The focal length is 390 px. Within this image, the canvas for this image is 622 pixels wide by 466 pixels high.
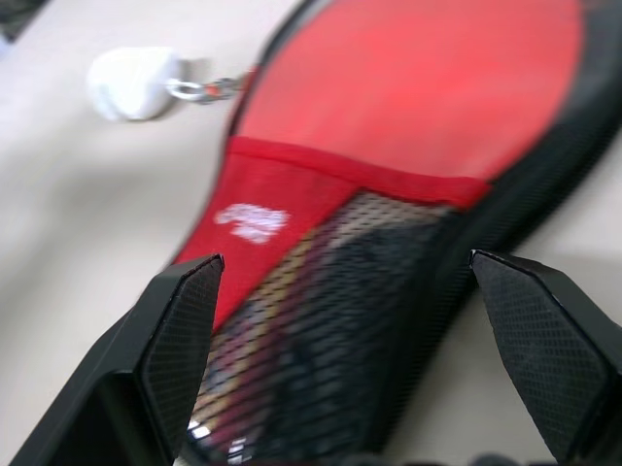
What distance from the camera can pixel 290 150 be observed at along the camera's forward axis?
15.8cm

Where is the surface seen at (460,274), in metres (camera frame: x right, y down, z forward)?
(0.047, 0.013, 0.116)

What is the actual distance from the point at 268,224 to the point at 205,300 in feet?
0.20

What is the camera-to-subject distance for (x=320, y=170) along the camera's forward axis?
0.479 ft

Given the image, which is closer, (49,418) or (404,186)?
(49,418)

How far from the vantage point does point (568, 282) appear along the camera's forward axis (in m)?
0.07

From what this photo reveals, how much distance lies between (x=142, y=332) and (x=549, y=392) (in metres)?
0.07

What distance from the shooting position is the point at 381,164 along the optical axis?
0.14 m

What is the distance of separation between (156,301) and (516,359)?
75mm

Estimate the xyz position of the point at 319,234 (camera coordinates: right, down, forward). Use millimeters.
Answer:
(4, 1, 134)

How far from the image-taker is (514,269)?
3.28 inches

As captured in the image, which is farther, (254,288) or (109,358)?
(254,288)

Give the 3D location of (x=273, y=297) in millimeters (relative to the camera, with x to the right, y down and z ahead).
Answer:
(-11, 22, 129)

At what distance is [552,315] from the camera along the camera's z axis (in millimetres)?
70

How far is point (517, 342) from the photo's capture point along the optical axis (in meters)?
0.08

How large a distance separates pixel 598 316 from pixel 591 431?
19 millimetres

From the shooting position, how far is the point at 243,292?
134mm

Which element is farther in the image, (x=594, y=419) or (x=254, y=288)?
(x=254, y=288)

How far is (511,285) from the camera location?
0.08 metres

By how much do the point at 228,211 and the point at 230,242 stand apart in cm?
1.6

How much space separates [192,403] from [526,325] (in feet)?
0.23
